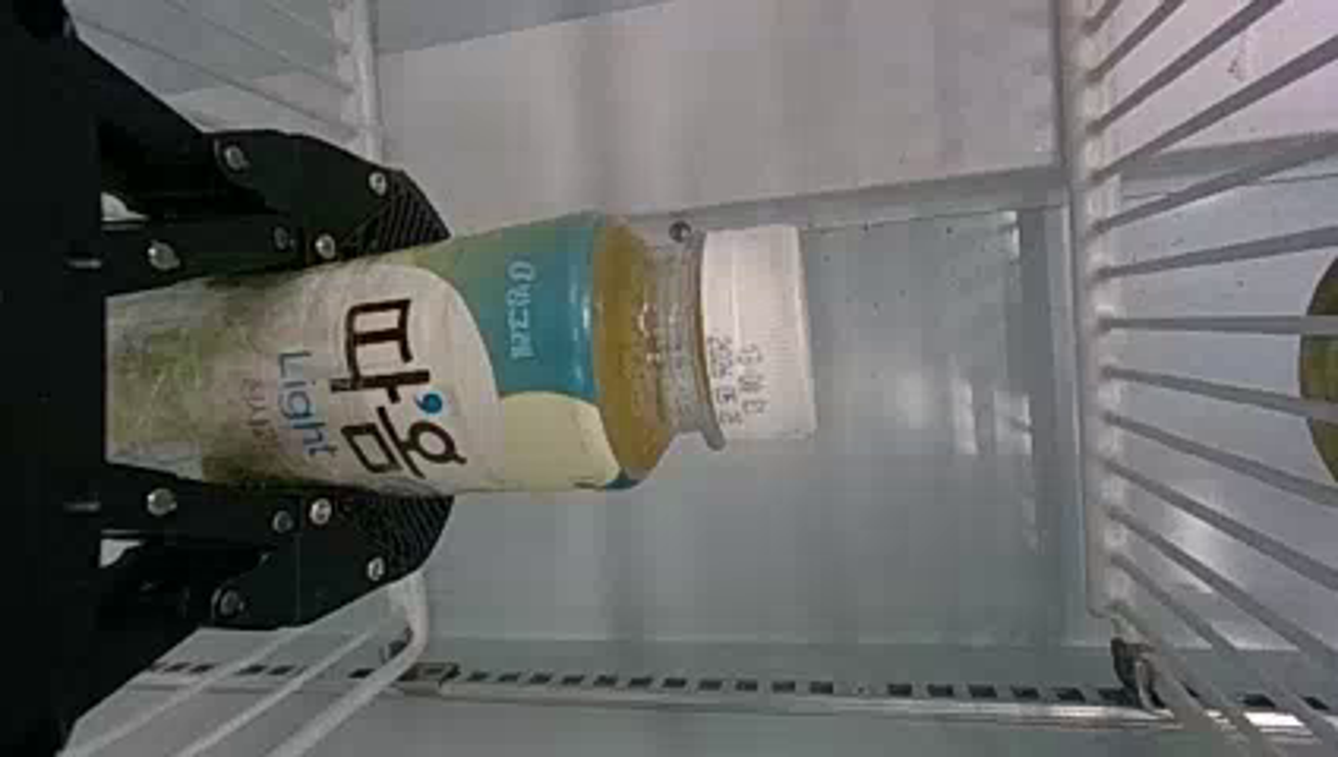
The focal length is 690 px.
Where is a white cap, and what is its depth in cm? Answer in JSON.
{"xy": [758, 335], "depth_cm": 11.1}
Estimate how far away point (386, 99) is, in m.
0.299
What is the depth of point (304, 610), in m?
0.126
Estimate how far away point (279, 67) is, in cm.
28.9
